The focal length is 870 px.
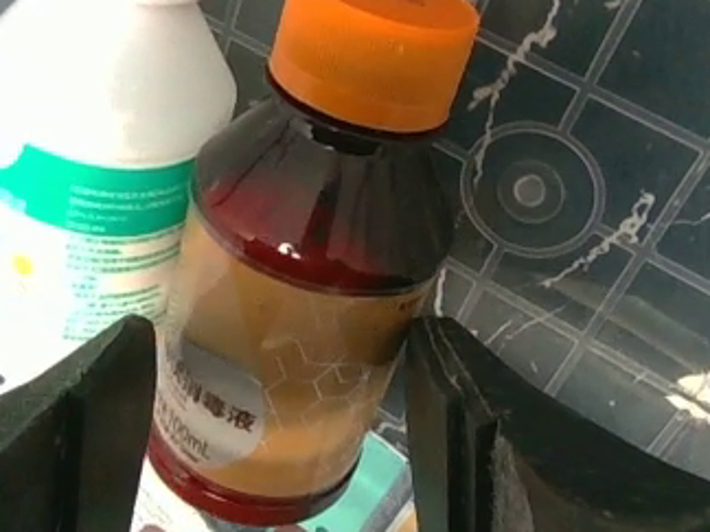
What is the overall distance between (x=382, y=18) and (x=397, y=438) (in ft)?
0.35

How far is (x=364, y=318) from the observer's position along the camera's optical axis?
0.14m

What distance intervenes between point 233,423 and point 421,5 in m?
0.07

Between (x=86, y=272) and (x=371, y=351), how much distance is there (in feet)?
0.17

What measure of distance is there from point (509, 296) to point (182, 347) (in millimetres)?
63

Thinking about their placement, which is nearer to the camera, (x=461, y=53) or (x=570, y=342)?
(x=461, y=53)

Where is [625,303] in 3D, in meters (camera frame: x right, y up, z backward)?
(0.049, -0.007, -0.158)

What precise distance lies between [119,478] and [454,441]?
0.05 m

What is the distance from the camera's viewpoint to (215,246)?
13.4 cm

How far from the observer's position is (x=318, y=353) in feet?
0.45

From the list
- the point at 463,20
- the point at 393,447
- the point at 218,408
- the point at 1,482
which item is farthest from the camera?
the point at 393,447

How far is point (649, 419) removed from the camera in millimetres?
167

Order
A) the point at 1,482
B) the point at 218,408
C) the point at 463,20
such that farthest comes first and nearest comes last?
the point at 218,408
the point at 463,20
the point at 1,482

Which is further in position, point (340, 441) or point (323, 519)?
point (323, 519)

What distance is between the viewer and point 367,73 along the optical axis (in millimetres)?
117

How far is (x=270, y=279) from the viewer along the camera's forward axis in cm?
13.0

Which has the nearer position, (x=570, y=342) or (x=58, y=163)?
(x=58, y=163)

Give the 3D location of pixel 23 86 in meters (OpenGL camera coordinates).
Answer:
(-0.053, 0.029, -0.136)

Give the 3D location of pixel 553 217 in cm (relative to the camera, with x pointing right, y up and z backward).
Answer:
(3.6, 0.9, -15.6)

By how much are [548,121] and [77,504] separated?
9.7 centimetres

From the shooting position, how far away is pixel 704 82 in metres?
0.14

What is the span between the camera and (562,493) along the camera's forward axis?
0.233 ft

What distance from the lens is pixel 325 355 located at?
0.14m
